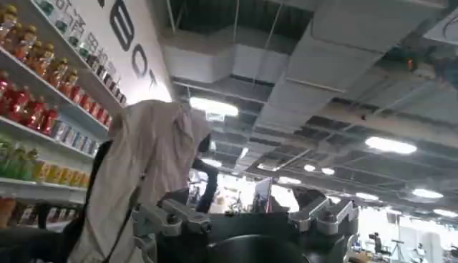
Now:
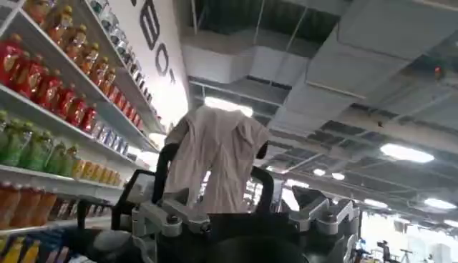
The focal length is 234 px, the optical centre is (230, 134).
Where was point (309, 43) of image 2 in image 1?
[287, 40]
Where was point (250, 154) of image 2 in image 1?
moved
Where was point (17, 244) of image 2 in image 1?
out of view
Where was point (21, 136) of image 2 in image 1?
out of view
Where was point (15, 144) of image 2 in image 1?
out of view
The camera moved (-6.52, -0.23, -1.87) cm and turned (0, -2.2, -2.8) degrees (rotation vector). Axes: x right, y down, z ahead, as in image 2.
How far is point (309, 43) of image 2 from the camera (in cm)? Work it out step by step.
Match in image 1: (287, 40)
Lens distortion: small
Corrected for the turn = (287, 40) rotated by (0, 2.2, 2.8) degrees = (301, 42)
Disparity in x = 301 - 309 = -8 px, too small to triangulate
Estimated depth ≈ 234.4 cm
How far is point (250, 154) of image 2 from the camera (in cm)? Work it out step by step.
Match in image 1: it moved, so can't triangulate
Estimated depth ≈ 74.5 cm
